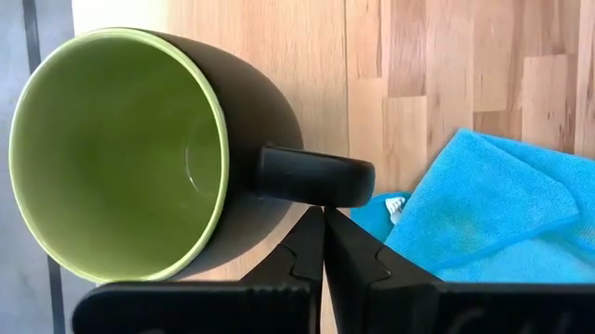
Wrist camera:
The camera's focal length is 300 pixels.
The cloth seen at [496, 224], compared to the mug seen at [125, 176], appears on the right side in the image.
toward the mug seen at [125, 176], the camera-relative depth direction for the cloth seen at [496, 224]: closer
